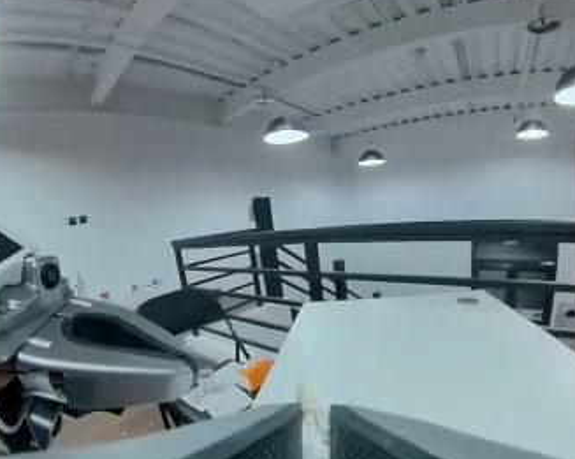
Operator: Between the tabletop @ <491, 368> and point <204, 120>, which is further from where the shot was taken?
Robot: point <204, 120>
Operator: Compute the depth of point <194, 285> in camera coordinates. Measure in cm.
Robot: about 223 centimetres
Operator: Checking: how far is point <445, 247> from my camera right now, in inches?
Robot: about 192 inches
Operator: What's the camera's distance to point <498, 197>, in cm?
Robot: about 436 centimetres
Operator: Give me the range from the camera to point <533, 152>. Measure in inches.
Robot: about 153 inches
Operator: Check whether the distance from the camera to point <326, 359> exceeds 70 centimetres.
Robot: no
